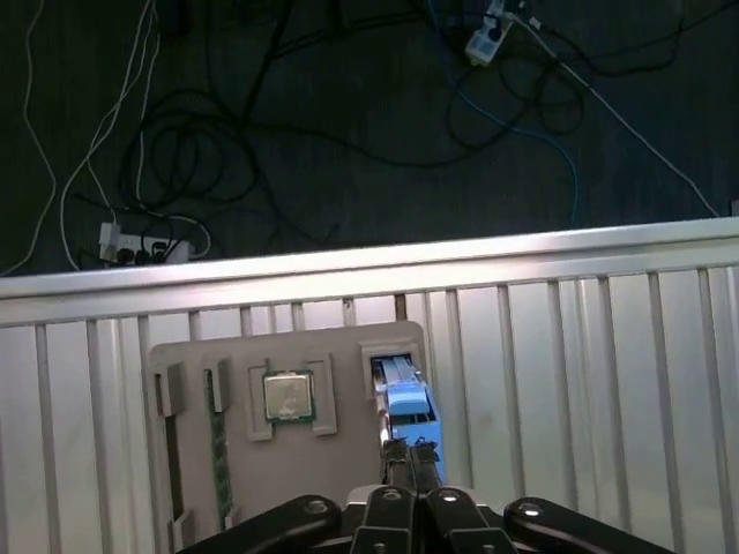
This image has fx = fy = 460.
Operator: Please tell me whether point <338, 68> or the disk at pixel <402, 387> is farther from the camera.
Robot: point <338, 68>
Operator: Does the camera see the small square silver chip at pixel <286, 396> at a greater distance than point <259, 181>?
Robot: no
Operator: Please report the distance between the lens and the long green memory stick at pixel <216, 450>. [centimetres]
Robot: 31.9
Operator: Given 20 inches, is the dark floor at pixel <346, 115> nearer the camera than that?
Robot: no
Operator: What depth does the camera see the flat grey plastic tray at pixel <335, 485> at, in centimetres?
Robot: 33.9
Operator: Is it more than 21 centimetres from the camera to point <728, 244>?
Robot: yes
